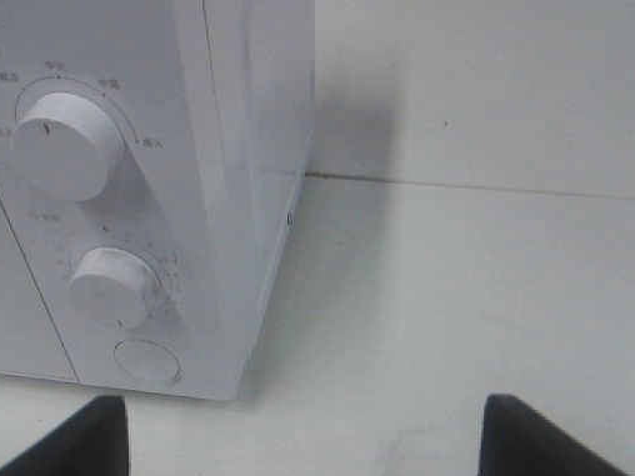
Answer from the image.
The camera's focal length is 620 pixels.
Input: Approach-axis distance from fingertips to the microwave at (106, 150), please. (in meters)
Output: Close to 0.133 meters.
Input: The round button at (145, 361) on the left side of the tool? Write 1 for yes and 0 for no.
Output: 1
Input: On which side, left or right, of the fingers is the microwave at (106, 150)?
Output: It's left for the microwave at (106, 150).
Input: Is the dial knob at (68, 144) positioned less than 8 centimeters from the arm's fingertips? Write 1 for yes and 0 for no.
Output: 0
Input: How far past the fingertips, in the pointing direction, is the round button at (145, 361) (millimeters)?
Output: Estimated 196 millimeters.
